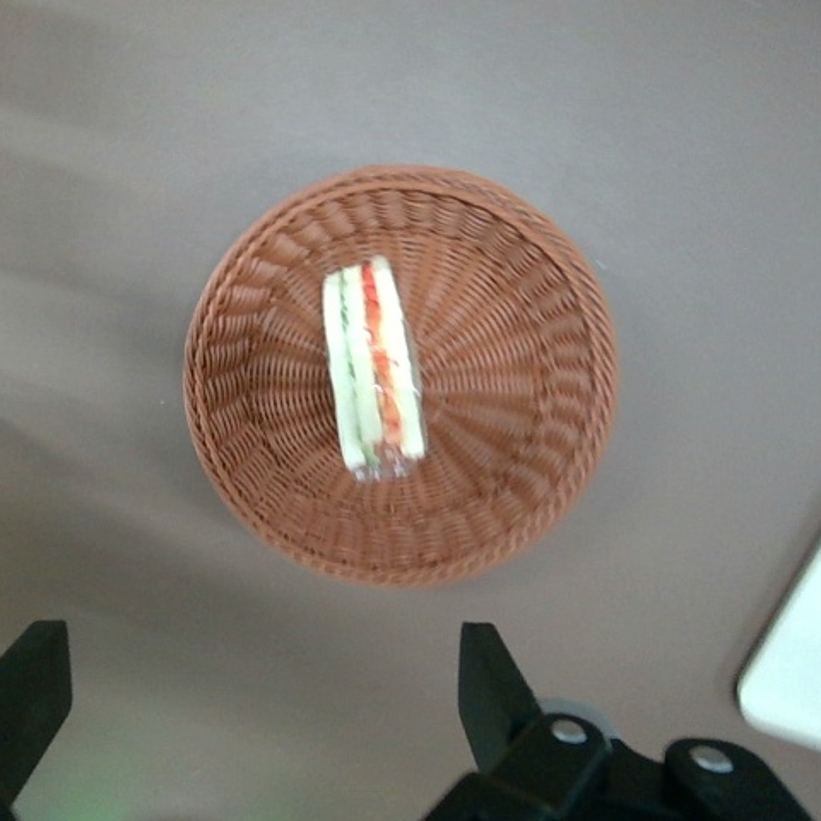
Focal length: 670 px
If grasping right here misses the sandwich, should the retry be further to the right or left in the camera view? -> Right.
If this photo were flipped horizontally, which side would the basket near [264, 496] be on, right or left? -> Right.
